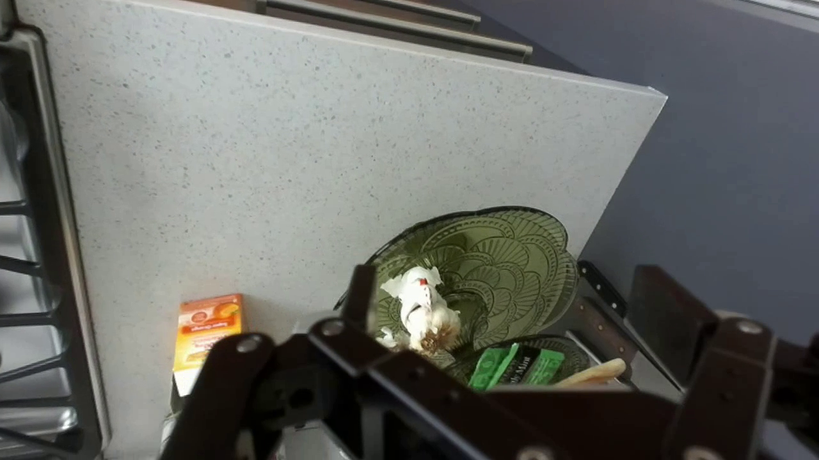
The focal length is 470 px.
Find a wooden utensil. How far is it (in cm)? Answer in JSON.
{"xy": [592, 373], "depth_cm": 47.1}
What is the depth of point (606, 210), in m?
0.69
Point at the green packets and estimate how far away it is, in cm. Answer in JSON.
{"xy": [491, 367], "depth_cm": 40.7}
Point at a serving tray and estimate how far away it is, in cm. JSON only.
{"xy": [531, 255], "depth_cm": 53.0}
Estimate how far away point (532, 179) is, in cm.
61.4
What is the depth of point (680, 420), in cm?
7.6
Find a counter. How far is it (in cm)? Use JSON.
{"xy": [256, 159], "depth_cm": 47.5}
